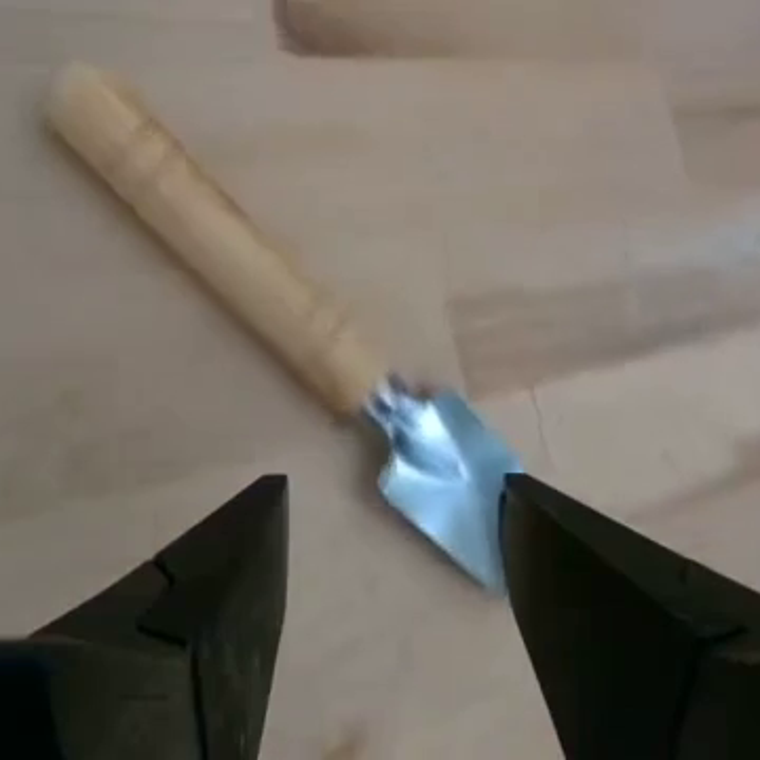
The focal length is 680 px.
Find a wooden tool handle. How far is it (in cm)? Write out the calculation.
Pixel: (102, 119)
Endpoints: (57, 74), (368, 394)
Span in the image = √((368 − 57)² + (394 − 74)²) = 446 px
Actual span ≈ 9.7 cm
Distance = focal length × actual span ÷ span in the image = 680 × 9.7 ÷ 446 = 14.8 cm
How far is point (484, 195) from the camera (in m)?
0.188
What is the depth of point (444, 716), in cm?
16.7
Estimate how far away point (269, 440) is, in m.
0.157
